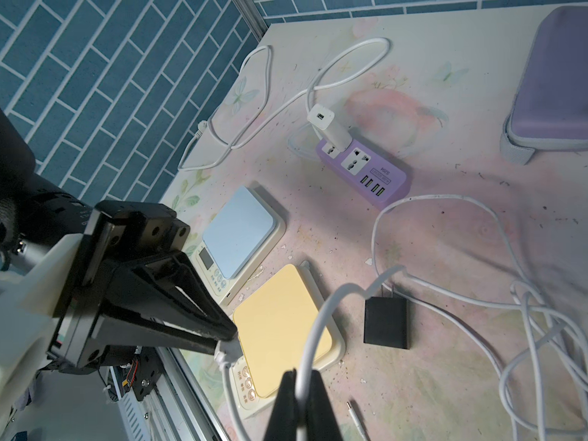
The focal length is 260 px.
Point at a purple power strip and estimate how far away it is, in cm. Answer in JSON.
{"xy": [379, 180], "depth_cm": 35.0}
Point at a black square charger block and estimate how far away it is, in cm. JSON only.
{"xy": [386, 310], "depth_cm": 29.2}
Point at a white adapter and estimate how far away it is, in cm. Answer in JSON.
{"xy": [320, 116], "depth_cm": 36.0}
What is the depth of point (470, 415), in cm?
24.9
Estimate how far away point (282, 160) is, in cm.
49.7
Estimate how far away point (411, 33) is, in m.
0.450
